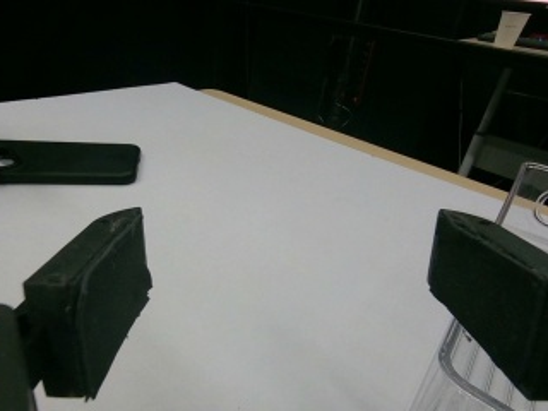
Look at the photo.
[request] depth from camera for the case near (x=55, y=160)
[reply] Roughly 0.34 metres
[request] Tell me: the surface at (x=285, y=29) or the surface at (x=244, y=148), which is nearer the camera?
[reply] The surface at (x=244, y=148)
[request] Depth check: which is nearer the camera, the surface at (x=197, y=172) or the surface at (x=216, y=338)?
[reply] The surface at (x=216, y=338)
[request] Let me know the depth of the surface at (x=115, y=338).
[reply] Roughly 0.08 metres
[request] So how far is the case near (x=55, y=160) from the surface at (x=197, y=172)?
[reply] Roughly 0.14 metres
